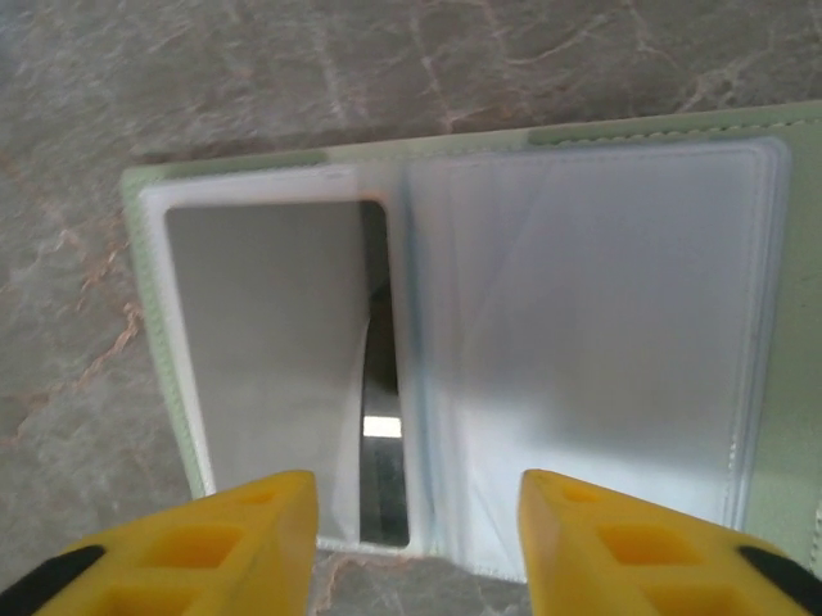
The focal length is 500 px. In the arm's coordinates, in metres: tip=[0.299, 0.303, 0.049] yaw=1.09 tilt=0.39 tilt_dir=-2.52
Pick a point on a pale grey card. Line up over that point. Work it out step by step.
Pale grey card: pixel (263, 359)
Spot straight below the gripper: (451, 433)
Error right in the image ~ -0.048 m
Error up in the image ~ 0.012 m
Image right, in the arm's axes = (cos(yaw), sin(yaw)) = (cos(1.09), sin(1.09)) = (0.462, 0.887)
Image up, in the arm's axes = (-sin(yaw), cos(yaw)) = (-0.887, 0.462)
Move = error right * image right + error up * image up = -0.048 * (0.462, 0.887) + 0.012 * (-0.887, 0.462) = (-0.033, -0.037) m
Goal = tip + move = (0.299, 0.303) + (-0.033, -0.037) = (0.266, 0.266) m
Length of the move = sqrt((-0.033)**2 + (-0.037)**2) = 0.050 m
Lined up already (within 0.02 m)? 0.050 >= 0.02, so no
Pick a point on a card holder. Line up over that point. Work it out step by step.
Card holder: pixel (591, 321)
Spot straight below the gripper: (451, 433)
Error right in the image ~ 0.027 m
Error up in the image ~ 0.028 m
Image right, in the arm's axes = (cos(yaw), sin(yaw)) = (cos(1.09), sin(1.09)) = (0.462, 0.887)
Image up, in the arm's axes = (-sin(yaw), cos(yaw)) = (-0.887, 0.462)
Move = error right * image right + error up * image up = 0.027 * (0.462, 0.887) + 0.028 * (-0.887, 0.462) = (-0.012, 0.037) m
Goal = tip + move = (0.299, 0.303) + (-0.012, 0.037) = (0.287, 0.340) m
Length of the move = sqrt((-0.012)**2 + 0.037**2) = 0.039 m
Lined up already (within 0.02 m)? 0.039 >= 0.02, so no
